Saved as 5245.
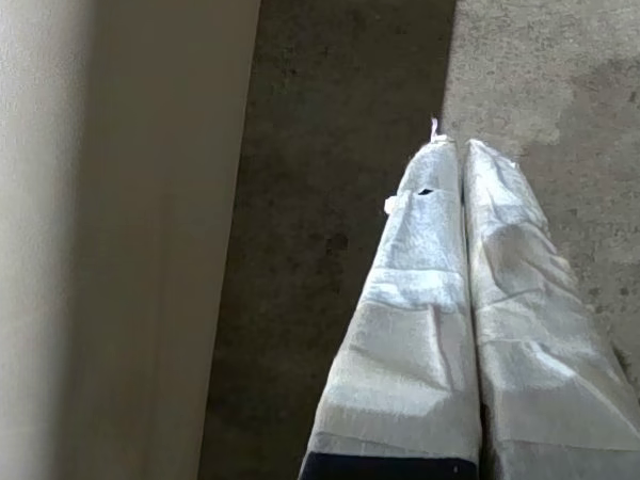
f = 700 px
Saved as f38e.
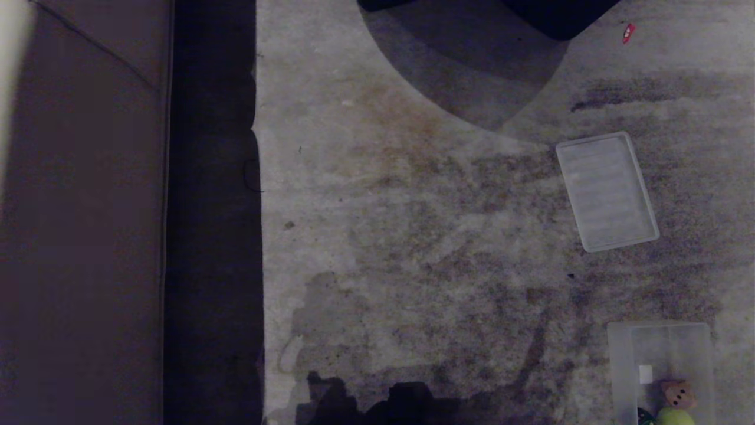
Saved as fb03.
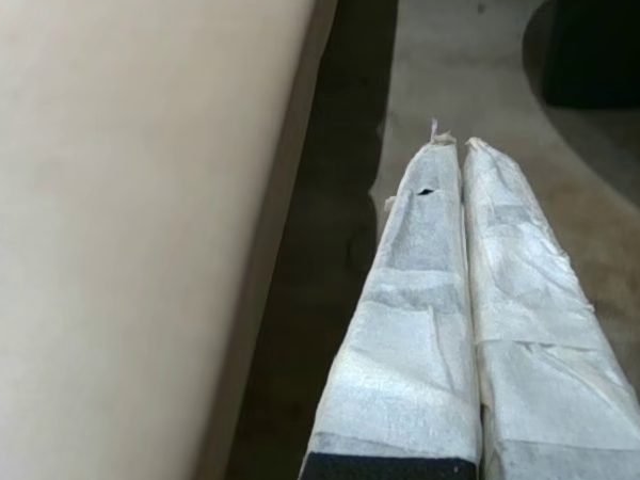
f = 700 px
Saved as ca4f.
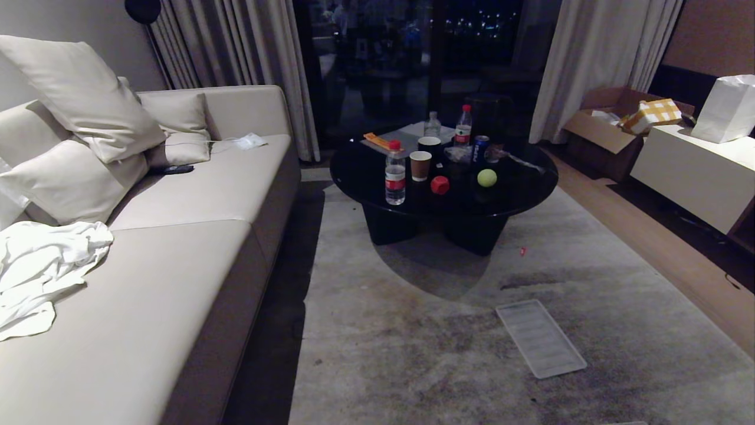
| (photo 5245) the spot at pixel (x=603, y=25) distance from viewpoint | 535 millimeters |
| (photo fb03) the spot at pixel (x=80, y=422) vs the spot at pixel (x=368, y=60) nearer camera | The spot at pixel (x=80, y=422) |
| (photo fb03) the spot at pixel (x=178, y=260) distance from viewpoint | 413 millimeters |
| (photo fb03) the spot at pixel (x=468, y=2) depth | 1538 millimeters |
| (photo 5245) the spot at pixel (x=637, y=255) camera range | 550 millimeters |
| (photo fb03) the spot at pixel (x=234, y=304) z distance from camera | 415 millimeters |
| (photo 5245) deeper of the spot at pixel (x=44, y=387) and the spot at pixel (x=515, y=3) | The spot at pixel (x=515, y=3) |
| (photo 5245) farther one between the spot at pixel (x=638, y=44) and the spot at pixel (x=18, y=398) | The spot at pixel (x=638, y=44) |
